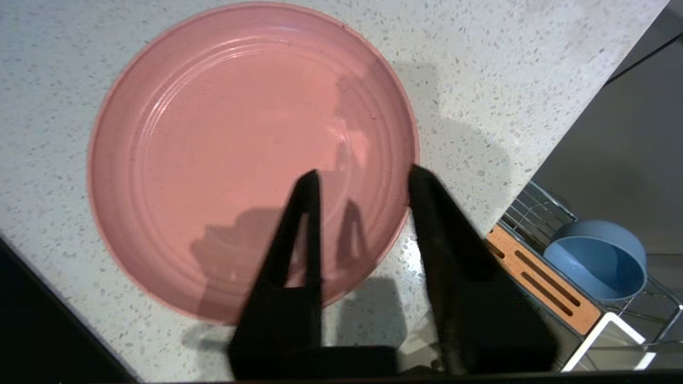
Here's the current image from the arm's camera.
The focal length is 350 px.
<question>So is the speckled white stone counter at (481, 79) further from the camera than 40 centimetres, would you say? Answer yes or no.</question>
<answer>no</answer>
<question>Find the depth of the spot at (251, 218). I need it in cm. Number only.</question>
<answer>23</answer>
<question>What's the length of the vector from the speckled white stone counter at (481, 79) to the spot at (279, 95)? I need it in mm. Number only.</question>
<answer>137</answer>
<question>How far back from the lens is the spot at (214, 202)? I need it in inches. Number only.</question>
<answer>9</answer>
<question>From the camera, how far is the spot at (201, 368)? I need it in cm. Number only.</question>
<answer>22</answer>
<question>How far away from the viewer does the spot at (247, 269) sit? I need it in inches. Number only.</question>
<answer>9</answer>
